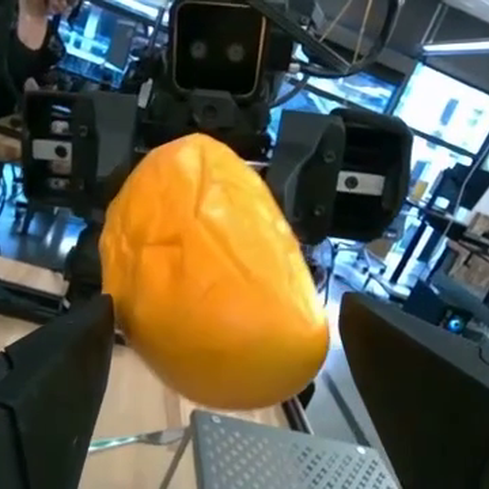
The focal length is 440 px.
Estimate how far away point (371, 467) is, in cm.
45.9
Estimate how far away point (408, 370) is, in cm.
8.0
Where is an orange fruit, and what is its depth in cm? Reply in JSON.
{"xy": [208, 283], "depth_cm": 9.1}
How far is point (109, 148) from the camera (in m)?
0.17
